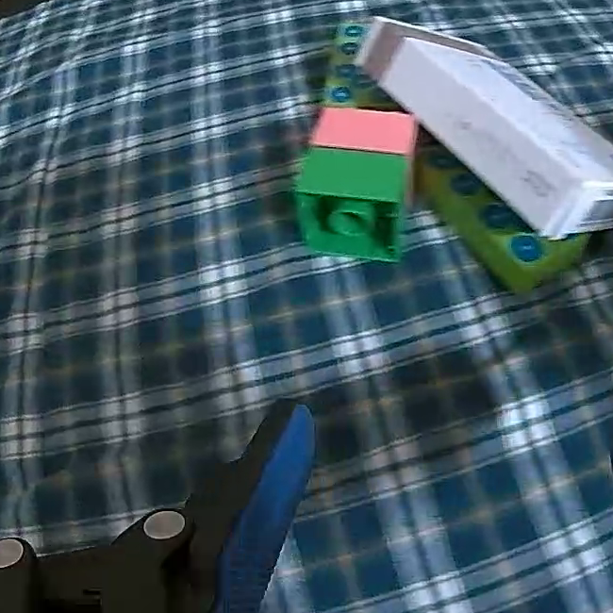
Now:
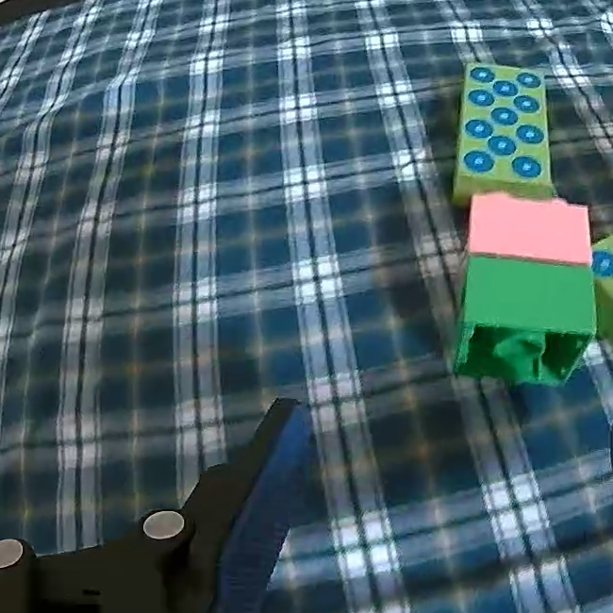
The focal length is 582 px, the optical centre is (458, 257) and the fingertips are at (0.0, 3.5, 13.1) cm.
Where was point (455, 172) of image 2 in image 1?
[323, 104]
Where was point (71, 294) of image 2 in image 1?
[24, 228]
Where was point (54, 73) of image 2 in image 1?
[11, 66]
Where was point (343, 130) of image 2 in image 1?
[241, 87]
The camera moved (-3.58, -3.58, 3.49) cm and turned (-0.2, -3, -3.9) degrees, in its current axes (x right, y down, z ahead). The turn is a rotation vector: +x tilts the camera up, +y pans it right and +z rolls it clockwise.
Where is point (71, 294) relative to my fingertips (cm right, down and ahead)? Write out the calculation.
In image 1: (24, 228)
Lens distortion: too large to triangulate
Estimated depth ~ 15.6 cm
Right of the camera ~ -12.4 cm
Down from the camera ~ 1.2 cm
Offset = (right, down, depth) - fingertips = (-12.4, 1.2, 15.6) - (0.0, 3.5, 13.1) = (-12.4, -2.3, 2.5) cm
Between the fingers? no
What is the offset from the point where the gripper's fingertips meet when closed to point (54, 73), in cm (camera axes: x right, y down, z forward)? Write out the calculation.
In image 1: (11, 66)
Lens distortion: too large to triangulate
Estimated depth ~ 22.0 cm
Right of the camera ~ -19.5 cm
Down from the camera ~ -8.9 cm
Offset = (right, down, depth) - fingertips = (-19.5, -8.9, 22.0) - (0.0, 3.5, 13.1) = (-19.5, -12.4, 8.9) cm
Between the fingers? no
